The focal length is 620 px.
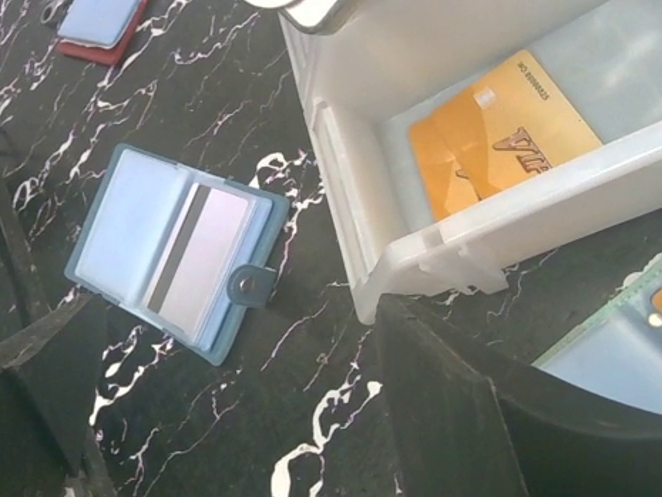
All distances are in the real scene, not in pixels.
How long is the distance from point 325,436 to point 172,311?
0.403 feet

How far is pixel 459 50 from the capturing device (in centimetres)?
30.0

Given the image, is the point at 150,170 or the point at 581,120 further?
the point at 150,170

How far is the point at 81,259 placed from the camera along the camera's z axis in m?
0.413

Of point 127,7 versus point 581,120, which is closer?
point 581,120

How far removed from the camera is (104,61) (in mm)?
492

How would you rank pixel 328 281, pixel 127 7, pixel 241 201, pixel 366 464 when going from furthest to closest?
1. pixel 127 7
2. pixel 241 201
3. pixel 328 281
4. pixel 366 464

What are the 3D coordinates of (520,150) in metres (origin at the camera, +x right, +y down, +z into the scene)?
(0.085, -0.045, 0.295)

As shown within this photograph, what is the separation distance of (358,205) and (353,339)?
0.073 m

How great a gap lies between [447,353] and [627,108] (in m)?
0.219

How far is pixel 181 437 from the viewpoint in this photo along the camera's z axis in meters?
0.355

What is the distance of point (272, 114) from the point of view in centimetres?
38.6

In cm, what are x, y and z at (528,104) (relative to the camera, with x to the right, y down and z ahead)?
(9.0, -6.7, 29.8)

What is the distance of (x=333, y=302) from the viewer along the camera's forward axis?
1.078 ft

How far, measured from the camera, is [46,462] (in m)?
0.101

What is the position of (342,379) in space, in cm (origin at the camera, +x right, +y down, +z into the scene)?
(0.4, 6.5, 31.5)

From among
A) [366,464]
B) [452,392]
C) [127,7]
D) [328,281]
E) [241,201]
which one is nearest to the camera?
[452,392]

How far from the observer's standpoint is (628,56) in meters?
0.285

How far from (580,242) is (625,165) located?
8.2 cm

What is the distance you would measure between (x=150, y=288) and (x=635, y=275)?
0.266 m

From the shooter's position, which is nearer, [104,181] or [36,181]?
[104,181]

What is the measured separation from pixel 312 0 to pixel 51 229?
36.9 cm

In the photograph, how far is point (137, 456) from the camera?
0.368 m
